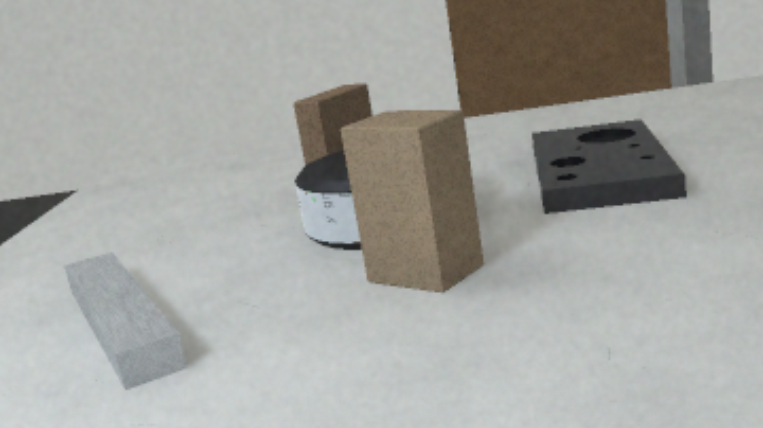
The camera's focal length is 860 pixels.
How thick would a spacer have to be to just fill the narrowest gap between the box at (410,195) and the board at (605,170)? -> 6.9 cm
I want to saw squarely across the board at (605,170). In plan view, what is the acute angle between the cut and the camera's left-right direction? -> 10 degrees
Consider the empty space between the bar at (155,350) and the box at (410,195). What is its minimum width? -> 8.5 cm
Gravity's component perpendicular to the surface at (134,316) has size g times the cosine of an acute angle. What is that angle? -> 0 degrees
